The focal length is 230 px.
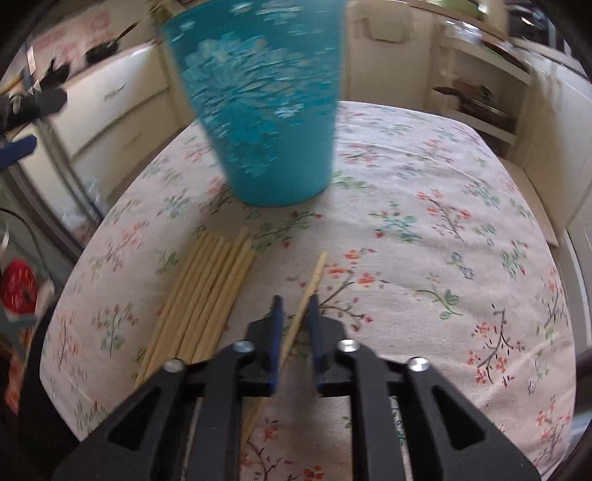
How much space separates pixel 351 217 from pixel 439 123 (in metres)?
0.272

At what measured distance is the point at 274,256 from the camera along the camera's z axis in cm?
15.4

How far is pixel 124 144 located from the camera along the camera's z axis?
2.938 ft

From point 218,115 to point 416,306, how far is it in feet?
0.542

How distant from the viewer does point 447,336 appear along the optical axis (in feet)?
0.342

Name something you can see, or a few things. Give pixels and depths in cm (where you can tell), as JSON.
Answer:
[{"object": "teal plastic cutwork cup", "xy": [259, 104], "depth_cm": 10.7}, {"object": "single pale wooden chopstick", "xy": [304, 296]}]

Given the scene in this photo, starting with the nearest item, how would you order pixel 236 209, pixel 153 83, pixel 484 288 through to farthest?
pixel 484 288, pixel 236 209, pixel 153 83

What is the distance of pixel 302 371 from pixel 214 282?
0.079m

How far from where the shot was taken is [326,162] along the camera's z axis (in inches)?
6.70

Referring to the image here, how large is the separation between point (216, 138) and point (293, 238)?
8.8cm

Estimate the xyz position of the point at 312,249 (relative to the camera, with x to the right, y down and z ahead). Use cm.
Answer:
(1.1, 0.1, 15.4)

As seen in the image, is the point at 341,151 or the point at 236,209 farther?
the point at 341,151

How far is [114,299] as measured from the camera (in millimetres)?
138

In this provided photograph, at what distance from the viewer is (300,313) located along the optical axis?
5.01 inches

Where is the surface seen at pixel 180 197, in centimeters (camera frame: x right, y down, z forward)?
(-11.6, -5.0, 20.4)

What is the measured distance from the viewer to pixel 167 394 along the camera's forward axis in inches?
1.87

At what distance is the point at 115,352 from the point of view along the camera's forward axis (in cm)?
11.2

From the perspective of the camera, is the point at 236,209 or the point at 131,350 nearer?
the point at 131,350
